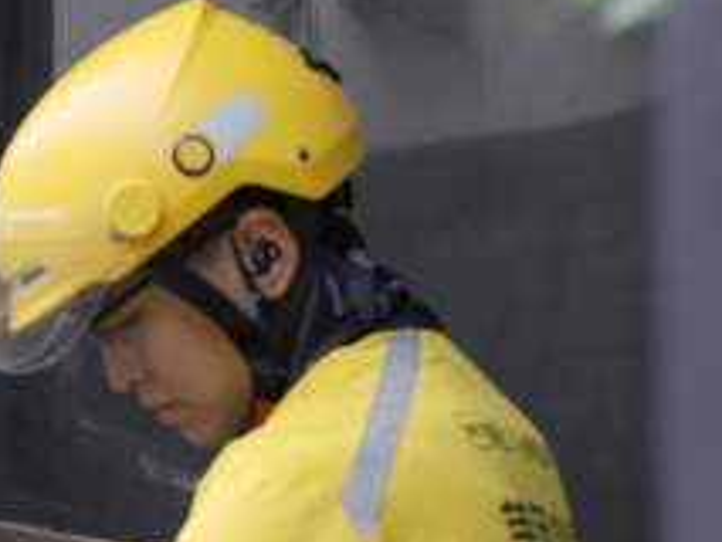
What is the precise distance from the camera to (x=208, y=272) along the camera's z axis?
236 cm

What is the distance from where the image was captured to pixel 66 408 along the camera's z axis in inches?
157

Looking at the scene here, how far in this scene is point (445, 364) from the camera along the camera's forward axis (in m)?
2.29

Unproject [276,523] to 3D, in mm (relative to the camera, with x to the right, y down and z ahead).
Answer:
(-71, 214, 1997)

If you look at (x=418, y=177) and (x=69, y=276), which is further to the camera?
(x=418, y=177)

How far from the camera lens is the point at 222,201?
2327mm

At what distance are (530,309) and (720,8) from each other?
6.58 feet

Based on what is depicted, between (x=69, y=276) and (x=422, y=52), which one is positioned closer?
(x=69, y=276)

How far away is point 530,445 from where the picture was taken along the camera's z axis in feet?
7.57

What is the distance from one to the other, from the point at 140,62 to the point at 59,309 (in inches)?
10.3

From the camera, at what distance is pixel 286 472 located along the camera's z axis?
80.6 inches

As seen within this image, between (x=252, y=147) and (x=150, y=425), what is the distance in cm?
150

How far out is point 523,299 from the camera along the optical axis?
2978 mm

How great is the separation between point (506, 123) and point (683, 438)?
2044mm

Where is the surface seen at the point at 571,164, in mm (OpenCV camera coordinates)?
(253, -128, 2898)

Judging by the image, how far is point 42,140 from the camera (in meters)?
2.38

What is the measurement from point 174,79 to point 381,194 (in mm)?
904

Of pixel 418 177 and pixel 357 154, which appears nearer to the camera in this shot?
pixel 357 154

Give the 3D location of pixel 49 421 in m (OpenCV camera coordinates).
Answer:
(-0.54, 0.26, 4.04)

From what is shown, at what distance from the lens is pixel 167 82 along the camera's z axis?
2347mm

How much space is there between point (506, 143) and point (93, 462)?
1.20 meters
